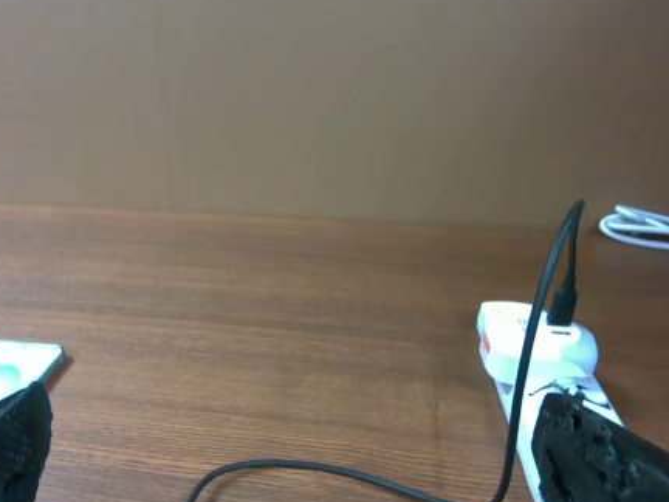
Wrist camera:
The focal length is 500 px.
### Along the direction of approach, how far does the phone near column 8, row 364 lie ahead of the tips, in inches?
Around 8.9 in forward.

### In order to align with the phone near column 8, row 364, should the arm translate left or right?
The answer is left.

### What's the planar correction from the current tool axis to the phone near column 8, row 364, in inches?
Go 8.5 in left and 6.9 in down.

